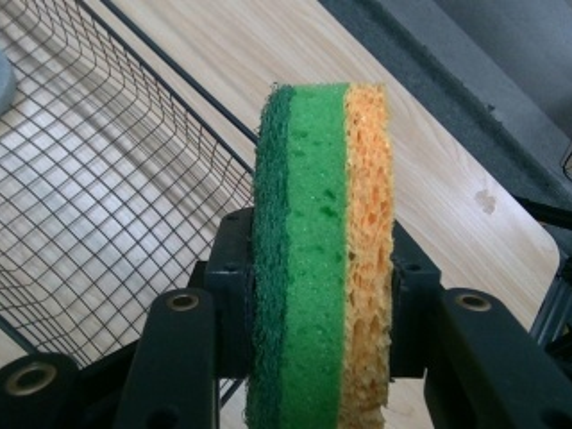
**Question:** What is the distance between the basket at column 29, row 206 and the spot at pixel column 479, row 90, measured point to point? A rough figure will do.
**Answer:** Approximately 143cm.

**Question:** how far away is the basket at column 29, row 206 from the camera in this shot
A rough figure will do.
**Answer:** Approximately 25cm.

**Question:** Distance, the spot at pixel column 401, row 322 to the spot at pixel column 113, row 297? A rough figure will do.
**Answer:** Approximately 23cm.

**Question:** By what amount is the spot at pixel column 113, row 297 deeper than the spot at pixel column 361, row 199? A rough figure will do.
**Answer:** Approximately 18cm.

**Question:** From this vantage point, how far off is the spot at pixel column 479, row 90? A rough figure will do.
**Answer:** Approximately 134cm.

